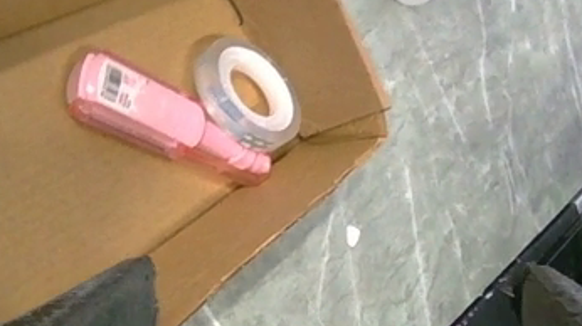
### Let's figure out how wide the tape roll located at (x=266, y=131) is. I need it in cm. No need to be exact.
About 5 cm.

### For this image, determine the depth of the pink translucent tube located at (x=123, y=103). I need it in cm. No need to be exact.
About 25 cm.

### How long is the pink translucent tube located at (x=123, y=103) at its longest point? I need it in cm. No need to be exact.
About 8 cm.

### Not the pixel distance, the real one: how far is the pink translucent tube located at (x=123, y=103) from the tape roll located at (x=266, y=131)? I need it in cm. No need to be exact.
About 6 cm.

